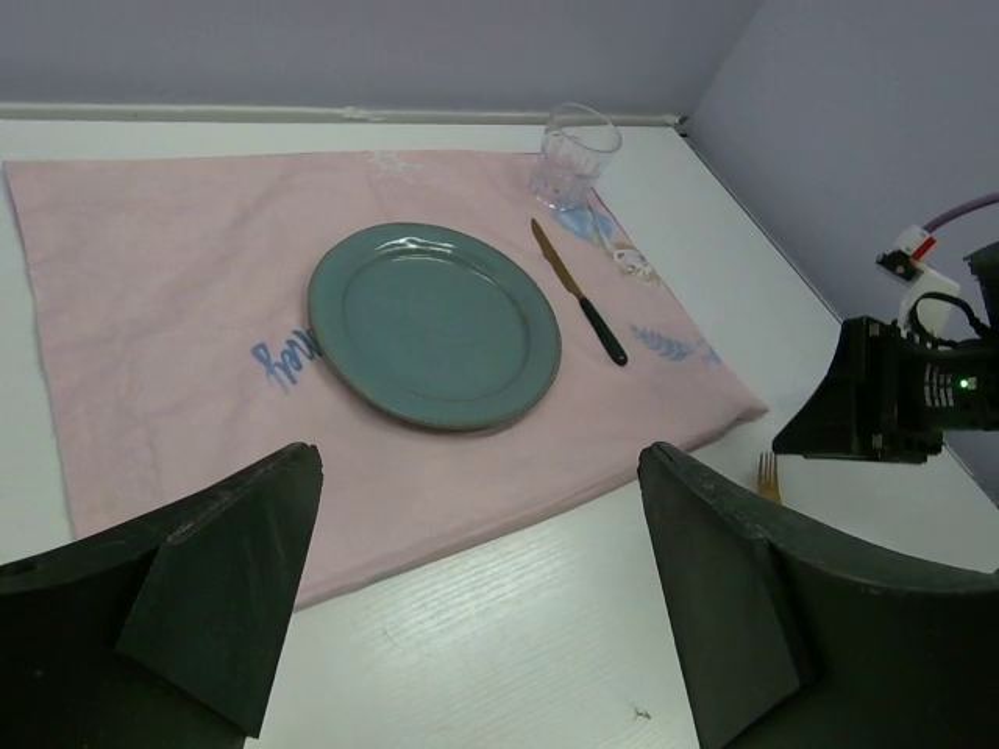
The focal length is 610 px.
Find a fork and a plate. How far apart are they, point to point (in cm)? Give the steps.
Fork: pixel (768, 482), depth ≈ 56.6 cm
Plate: pixel (428, 320), depth ≈ 52.4 cm
Difference in the image plane ≈ 34.4 cm
Depth difference = 56.6 − 52.4 = 4.2 cm
Straight-line distance = √(difference in the image plane² + depth difference²) = √(34.4² + 4.2²) = 34.7 cm
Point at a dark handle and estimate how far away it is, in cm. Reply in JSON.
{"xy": [612, 347], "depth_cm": 58.6}
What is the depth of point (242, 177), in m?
0.553
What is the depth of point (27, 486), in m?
0.356
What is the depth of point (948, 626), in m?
0.048
